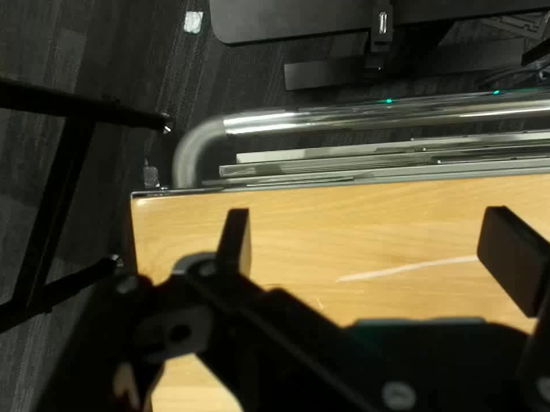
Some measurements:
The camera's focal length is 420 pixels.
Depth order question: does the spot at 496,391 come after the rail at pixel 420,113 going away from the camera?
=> no
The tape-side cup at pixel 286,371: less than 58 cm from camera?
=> I can't see the tape-side cup here.
